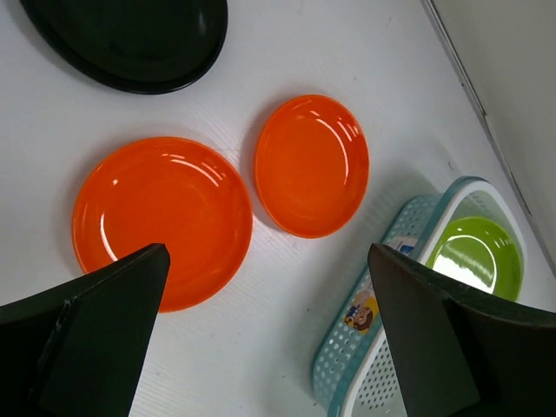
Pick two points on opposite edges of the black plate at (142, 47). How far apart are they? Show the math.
Real span ≈ 12.8 cm
Opposite edges: (52, 46), (221, 46)
Span in pixels = 221 - 52 = 169 px
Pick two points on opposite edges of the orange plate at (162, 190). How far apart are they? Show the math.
Real span ≈ 14.9 cm
Opposite edges: (87, 179), (241, 259)
Span in pixels = √((241 - 87)² + (259 - 179)²) = 174 px
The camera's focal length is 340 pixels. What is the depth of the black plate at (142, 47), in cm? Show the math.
Distance = focal length · real span / span in pixels = 340 · 12.8 / 169 = 25.8 cm
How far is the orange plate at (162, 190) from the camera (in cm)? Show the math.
Distance = focal length · real span / span in pixels = 340 · 14.9 / 174 = 29.1 cm
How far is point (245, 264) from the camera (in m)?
0.35
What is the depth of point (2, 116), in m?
0.24
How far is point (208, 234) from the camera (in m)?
0.32
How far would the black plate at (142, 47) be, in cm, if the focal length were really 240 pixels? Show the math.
Distance = focal length · real span / span in pixels = 240 · 12.8 / 169 = 18.2 cm
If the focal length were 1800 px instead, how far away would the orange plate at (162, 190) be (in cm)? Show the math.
Distance = focal length · real span / span in pixels = 1800 · 14.9 / 174 = 154.1 cm
